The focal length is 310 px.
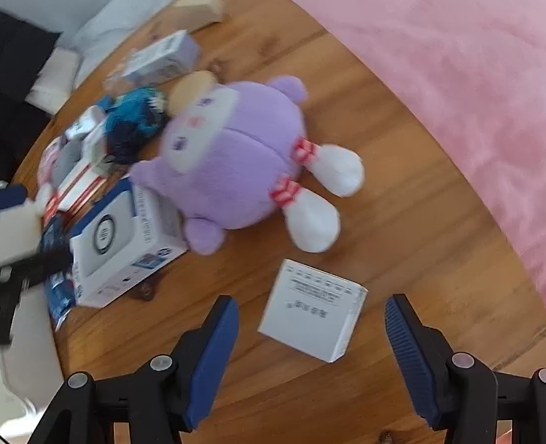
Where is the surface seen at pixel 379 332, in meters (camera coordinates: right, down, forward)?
(0.060, 0.064, 0.161)

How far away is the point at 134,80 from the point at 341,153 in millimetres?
282

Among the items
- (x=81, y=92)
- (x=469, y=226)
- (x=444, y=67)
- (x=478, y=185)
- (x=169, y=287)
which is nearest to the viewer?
(x=469, y=226)

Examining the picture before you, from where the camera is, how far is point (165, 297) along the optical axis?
0.229 metres

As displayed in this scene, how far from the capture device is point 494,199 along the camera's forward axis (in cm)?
26.6

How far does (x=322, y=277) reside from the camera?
148 millimetres

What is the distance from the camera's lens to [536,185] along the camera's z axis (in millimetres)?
241

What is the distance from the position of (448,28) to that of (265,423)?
1.657ft

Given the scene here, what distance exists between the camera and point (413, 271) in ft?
0.526

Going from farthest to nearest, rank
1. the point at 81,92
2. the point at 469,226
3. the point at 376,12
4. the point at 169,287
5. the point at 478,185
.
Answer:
the point at 81,92, the point at 376,12, the point at 478,185, the point at 169,287, the point at 469,226

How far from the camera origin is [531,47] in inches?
10.31

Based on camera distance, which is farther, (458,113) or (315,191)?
(458,113)

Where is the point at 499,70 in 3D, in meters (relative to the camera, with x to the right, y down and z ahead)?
(0.285, -0.199, 0.279)

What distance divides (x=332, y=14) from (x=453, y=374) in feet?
1.668

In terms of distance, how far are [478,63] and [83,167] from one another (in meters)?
0.500

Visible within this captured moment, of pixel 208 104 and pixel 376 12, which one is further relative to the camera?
pixel 376 12

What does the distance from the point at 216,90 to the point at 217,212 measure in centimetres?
7.4

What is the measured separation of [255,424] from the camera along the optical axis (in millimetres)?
175

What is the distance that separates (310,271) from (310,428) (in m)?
0.106

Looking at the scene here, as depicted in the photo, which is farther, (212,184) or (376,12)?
(376,12)

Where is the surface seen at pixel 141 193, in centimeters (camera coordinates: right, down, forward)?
(-10.2, -2.1, 21.9)

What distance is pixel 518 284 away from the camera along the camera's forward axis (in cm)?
13.1

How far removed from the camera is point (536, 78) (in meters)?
0.254
